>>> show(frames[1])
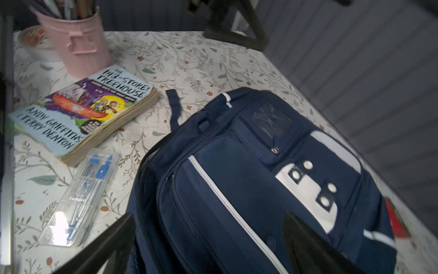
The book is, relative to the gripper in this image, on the left.
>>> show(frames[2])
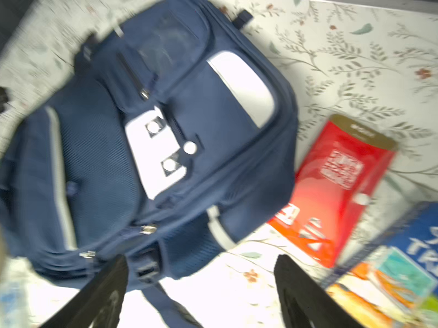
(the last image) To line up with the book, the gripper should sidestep right.
